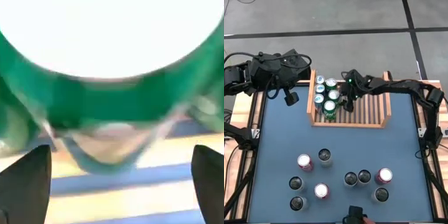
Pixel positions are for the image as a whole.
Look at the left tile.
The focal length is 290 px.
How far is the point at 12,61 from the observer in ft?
0.21

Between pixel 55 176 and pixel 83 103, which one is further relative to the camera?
pixel 55 176

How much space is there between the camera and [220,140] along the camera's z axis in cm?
17.2

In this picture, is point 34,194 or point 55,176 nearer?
point 34,194

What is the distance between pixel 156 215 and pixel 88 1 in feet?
0.42

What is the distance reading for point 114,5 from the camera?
6.3 cm

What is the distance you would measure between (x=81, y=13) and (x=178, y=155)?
126 mm

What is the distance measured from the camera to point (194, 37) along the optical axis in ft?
0.20

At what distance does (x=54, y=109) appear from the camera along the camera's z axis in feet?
0.24

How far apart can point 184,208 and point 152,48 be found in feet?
0.41

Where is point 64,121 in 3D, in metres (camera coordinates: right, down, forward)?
(-0.013, 0.002, 0.076)

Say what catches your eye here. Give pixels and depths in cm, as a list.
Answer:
- green cans (112, 47): 6.1 cm

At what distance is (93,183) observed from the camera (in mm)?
164

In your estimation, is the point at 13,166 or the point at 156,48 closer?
the point at 156,48

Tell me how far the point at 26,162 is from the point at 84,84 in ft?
0.12

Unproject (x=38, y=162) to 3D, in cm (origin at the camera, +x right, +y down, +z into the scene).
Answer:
(-2.3, 1.6, 8.7)

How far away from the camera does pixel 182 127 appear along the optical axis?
174 millimetres

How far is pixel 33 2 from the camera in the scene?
6.3 centimetres
